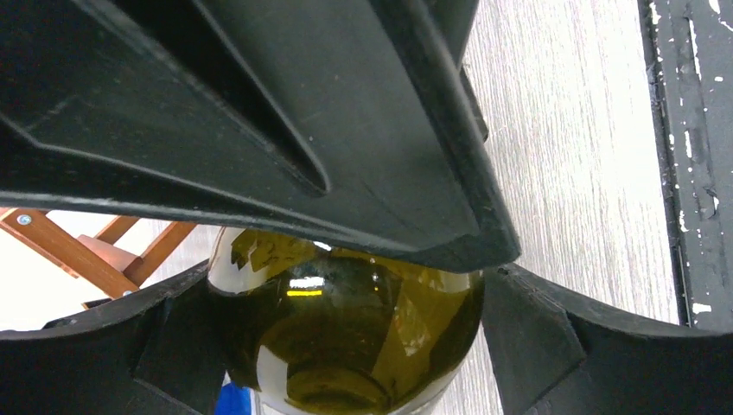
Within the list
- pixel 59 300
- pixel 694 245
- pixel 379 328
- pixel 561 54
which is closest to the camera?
pixel 379 328

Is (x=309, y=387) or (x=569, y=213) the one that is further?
(x=569, y=213)

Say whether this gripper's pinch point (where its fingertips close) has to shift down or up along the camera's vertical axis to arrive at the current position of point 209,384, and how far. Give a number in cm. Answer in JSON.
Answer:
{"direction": "down", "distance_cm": 3.5}

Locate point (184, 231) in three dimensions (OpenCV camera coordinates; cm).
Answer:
(-18.8, 2.2, 38.5)

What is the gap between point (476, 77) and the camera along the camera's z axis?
0.32 metres

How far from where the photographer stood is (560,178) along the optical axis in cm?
28.7

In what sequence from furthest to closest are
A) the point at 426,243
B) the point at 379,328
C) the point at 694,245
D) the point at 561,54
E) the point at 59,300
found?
the point at 59,300 → the point at 561,54 → the point at 694,245 → the point at 379,328 → the point at 426,243

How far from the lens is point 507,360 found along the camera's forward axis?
114 millimetres

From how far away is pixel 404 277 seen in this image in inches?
3.39

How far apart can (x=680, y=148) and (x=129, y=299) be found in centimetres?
31.7

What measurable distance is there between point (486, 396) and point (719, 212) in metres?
0.22

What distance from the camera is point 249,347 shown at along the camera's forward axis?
9.4 cm

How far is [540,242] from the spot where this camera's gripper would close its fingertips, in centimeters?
20.4

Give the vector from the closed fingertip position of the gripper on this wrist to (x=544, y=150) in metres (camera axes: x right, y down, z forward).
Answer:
(0.143, -0.065, 0.143)

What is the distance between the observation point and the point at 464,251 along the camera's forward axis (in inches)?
2.44

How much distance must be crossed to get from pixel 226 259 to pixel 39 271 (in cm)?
63.0

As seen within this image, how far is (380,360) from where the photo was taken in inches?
3.50

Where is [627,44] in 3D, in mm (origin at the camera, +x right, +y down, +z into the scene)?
(185, -117, 261)

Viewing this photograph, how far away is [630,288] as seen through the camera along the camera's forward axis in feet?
0.87

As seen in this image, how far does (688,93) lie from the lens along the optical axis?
0.24 metres

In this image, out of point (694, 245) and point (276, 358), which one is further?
point (694, 245)

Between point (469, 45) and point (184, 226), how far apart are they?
12.88 inches

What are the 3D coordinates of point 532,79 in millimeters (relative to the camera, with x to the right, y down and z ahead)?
(133, -104, 296)

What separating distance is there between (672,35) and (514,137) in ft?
0.38

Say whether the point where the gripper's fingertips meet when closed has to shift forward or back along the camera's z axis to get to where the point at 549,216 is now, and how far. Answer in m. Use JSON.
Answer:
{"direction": "forward", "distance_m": 0.143}

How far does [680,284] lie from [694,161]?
8.2 cm

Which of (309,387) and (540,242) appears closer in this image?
(309,387)
